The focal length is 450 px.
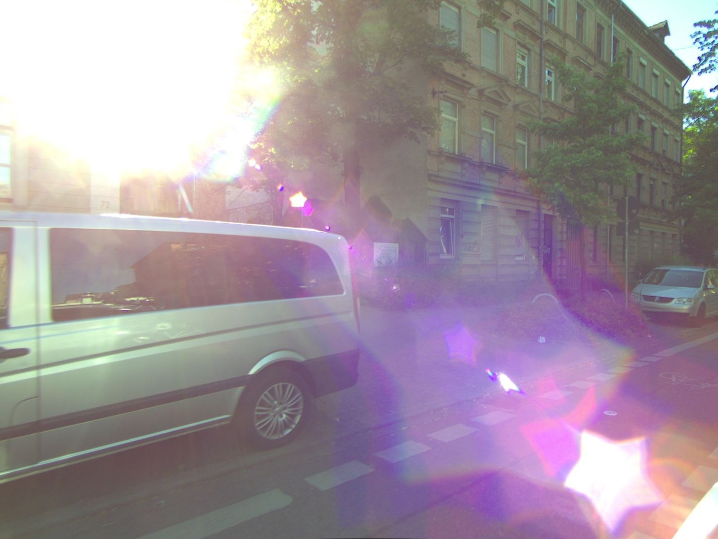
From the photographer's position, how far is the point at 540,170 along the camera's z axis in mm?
9742

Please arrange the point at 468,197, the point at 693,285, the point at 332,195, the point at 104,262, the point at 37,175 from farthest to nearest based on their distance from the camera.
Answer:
the point at 332,195, the point at 468,197, the point at 693,285, the point at 37,175, the point at 104,262

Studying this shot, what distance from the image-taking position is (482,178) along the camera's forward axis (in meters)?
16.6

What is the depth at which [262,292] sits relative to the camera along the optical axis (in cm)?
411

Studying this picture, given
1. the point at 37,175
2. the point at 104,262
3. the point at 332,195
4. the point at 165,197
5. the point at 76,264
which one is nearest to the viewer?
the point at 76,264

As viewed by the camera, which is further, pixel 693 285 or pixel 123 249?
pixel 693 285

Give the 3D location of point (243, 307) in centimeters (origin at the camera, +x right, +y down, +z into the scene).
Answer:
(-92, 29, 361)

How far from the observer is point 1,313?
9.02ft

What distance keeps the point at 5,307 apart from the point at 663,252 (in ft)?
114

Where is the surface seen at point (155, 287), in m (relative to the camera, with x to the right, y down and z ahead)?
(-1.43, 0.12, 3.18)

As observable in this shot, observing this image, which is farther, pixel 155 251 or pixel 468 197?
pixel 468 197

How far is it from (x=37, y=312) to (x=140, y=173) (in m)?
29.7

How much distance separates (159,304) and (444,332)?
6695 mm

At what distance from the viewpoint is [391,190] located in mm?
16162

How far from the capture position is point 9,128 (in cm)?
829

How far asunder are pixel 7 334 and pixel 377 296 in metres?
9.83

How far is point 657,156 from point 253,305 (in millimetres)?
32865

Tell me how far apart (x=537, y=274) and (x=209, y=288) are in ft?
51.5

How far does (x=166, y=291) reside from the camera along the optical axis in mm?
3214

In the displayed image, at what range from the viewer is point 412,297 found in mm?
11858

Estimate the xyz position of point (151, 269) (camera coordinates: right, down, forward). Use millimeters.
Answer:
(-1453, 1, 3179)

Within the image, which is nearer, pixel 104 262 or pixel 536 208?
pixel 104 262

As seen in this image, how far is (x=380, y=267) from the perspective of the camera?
472 inches
